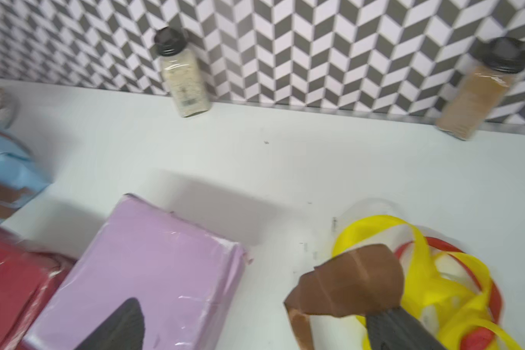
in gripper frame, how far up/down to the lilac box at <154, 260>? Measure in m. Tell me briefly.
Shift 0.086 meters down.
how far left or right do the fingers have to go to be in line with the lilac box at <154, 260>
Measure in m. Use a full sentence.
Measured left/right from the fingertips, the lilac box at <154, 260> sits 0.075 meters left.
